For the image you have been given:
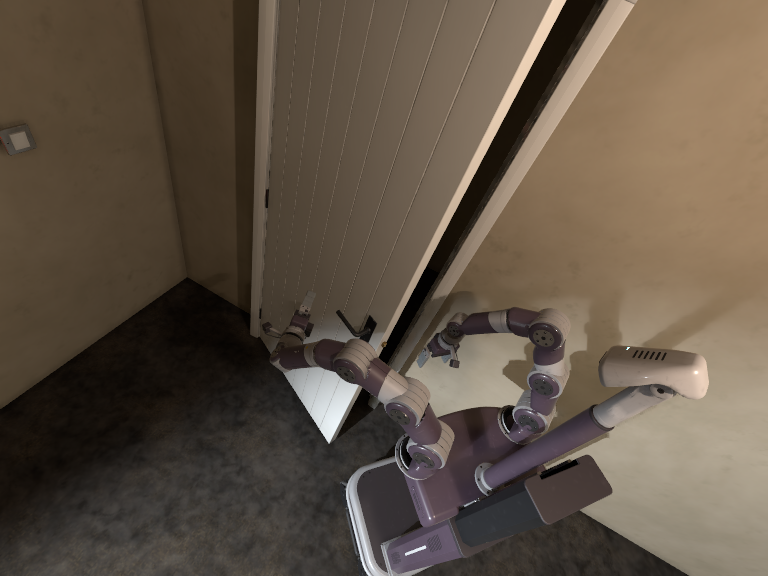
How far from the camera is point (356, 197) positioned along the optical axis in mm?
1041

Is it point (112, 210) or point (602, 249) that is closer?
point (602, 249)

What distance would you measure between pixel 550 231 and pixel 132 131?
1.73 metres

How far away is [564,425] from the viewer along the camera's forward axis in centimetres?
76.4

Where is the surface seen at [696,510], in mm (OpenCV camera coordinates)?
(1471, 1048, 1678)

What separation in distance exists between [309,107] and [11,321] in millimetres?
1527

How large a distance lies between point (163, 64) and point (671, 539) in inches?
130.38

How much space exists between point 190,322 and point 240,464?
0.91m

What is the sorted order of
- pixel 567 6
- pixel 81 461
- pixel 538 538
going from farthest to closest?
pixel 538 538 → pixel 567 6 → pixel 81 461

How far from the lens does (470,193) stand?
2581 mm

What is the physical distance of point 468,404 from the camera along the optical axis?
1922 millimetres

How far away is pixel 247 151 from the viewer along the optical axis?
1517mm

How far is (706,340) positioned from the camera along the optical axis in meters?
1.18

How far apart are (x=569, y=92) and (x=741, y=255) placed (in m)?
0.69

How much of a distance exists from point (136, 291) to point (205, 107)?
3.777 feet

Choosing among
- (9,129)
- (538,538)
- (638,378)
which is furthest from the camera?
(538,538)

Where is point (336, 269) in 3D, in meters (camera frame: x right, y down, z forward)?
(-0.168, -0.065, 1.260)

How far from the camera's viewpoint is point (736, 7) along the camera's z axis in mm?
742

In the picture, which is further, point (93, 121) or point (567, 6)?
point (567, 6)

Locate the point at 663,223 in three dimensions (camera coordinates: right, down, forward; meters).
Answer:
(0.809, -0.187, 1.032)

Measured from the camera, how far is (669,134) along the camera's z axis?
2.980 feet

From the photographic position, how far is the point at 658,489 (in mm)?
1700

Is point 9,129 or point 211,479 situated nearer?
point 9,129
